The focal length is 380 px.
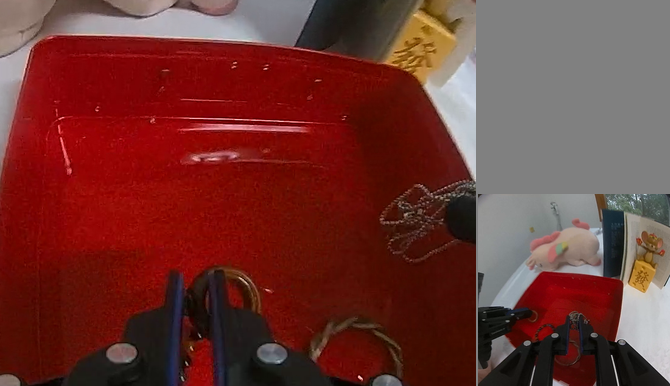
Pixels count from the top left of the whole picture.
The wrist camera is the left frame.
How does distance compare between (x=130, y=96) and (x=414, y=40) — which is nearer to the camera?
(x=130, y=96)

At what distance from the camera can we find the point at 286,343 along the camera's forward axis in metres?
0.189

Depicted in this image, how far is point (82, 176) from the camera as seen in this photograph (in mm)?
204

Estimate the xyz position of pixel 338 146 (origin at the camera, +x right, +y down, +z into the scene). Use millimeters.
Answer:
(77, -35, 276)

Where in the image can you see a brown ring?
[242, 286]

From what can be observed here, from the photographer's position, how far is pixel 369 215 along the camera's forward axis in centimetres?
25.1

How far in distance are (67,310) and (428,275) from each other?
223mm

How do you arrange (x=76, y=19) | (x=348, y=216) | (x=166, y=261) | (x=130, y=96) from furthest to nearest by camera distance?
(x=76, y=19), (x=348, y=216), (x=130, y=96), (x=166, y=261)

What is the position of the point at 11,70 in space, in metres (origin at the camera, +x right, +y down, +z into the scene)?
(-0.163, -0.091, 0.226)

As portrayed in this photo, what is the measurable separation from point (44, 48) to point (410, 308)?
0.267 m

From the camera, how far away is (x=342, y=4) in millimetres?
267

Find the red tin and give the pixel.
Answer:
[96,84]

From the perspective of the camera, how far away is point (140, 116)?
0.232m

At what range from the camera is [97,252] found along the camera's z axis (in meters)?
0.185

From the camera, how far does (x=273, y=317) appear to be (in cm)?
19.5

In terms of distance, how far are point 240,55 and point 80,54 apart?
9.0 cm

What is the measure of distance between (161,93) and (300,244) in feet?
0.410

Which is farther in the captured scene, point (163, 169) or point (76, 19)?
point (76, 19)

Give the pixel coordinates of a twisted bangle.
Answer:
(355,331)

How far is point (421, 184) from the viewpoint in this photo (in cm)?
23.7
